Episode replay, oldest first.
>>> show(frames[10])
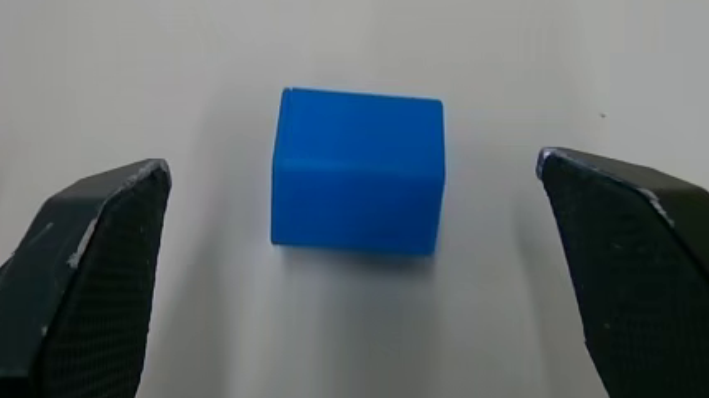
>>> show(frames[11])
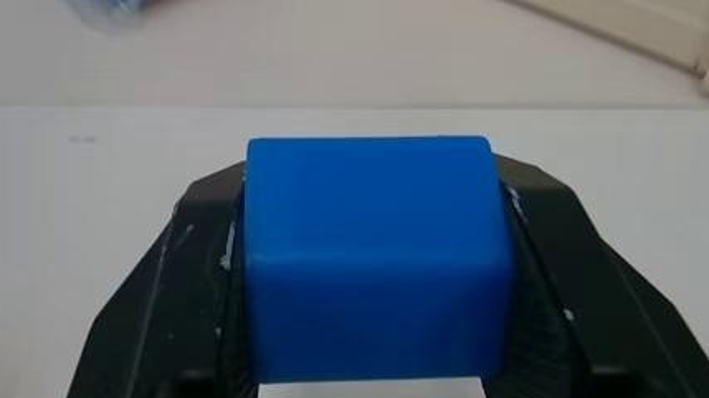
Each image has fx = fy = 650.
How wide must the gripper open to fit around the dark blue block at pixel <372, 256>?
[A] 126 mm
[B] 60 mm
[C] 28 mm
C
